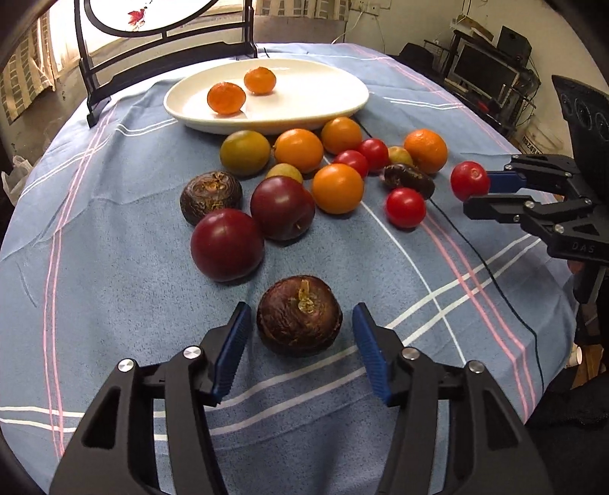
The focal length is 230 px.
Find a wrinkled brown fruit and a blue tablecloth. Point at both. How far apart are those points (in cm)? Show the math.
Wrinkled brown fruit: at (299, 315), depth ≈ 10.0 cm
Blue tablecloth: at (113, 266), depth ≈ 12.4 cm
Offset in the image plane ≈ 13.1 cm
Depth offset = 12.4 - 10.0 = 2.4 cm
Distance = √(offset in the image plane² + depth offset²) = √(13.1² + 2.4²) = 13.3 cm
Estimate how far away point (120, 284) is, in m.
0.119
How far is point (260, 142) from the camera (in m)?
0.163
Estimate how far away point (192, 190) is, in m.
0.137
